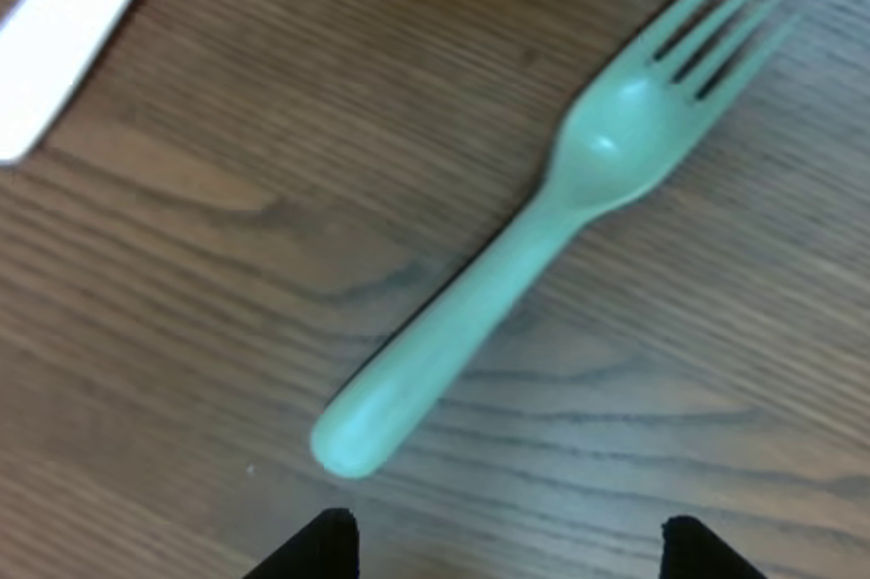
> Estimate how far from the lens the white spoon is.
0.158 m.
> Right or left: which way to slide the gripper toward the white spoon?
Left.
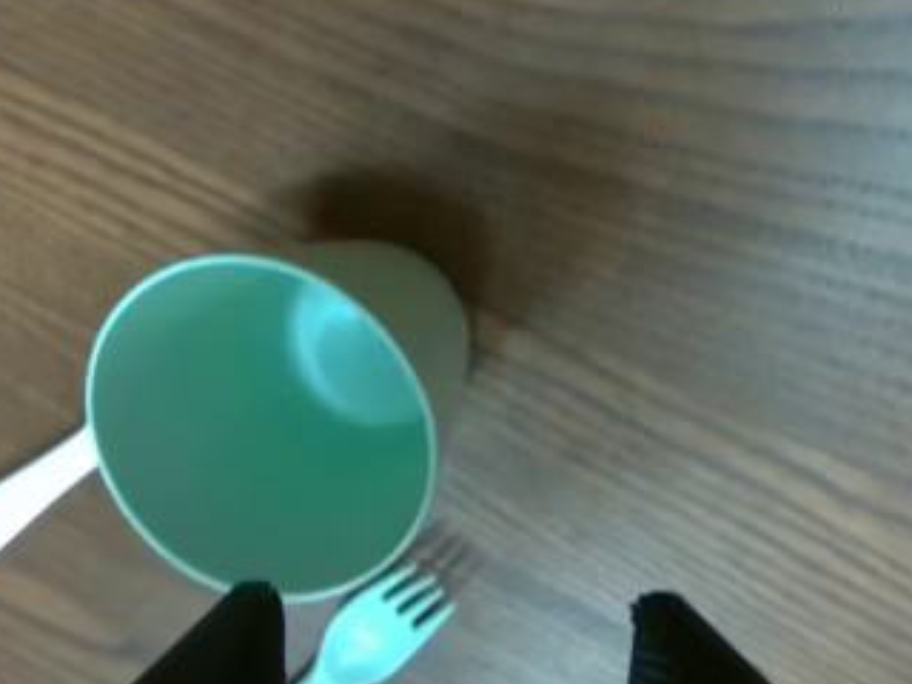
> Estimate how far from the lens the teal cup is.
0.262 m.
> Right or left: which way to slide the gripper toward the teal cup?
Left.
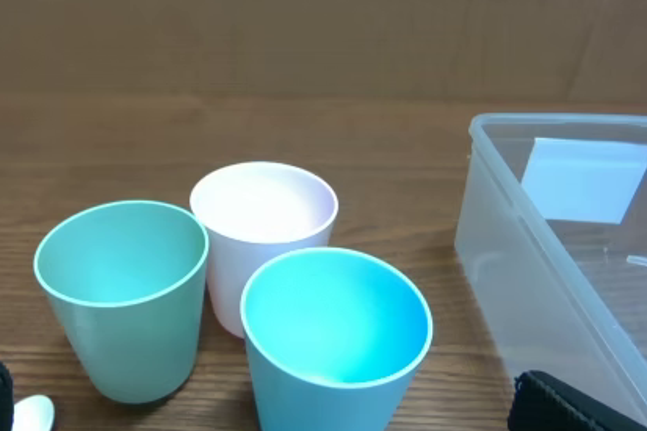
> Estimate how far from the lens the container seen at 611,231 is.
0.366 m.
> Right or left: which way to slide the gripper toward the container seen at 611,231?
Right.
